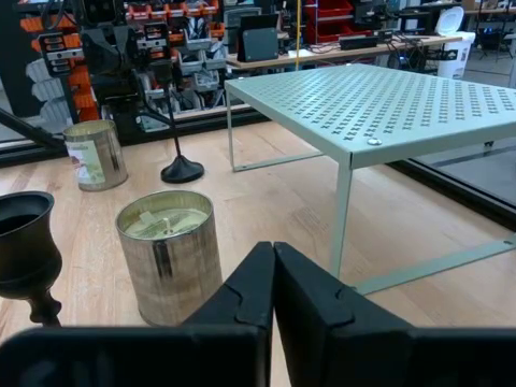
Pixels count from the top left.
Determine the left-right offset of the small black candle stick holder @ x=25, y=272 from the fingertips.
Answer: Best guess: 8.0 centimetres to the left.
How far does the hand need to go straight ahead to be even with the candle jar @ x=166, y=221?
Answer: I'd say 16.5 centimetres.
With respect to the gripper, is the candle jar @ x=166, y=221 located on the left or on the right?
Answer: Pretty sure it's left.
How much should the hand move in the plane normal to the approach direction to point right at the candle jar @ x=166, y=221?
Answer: You'd move 6.8 centimetres to the left and 6.5 centimetres down.
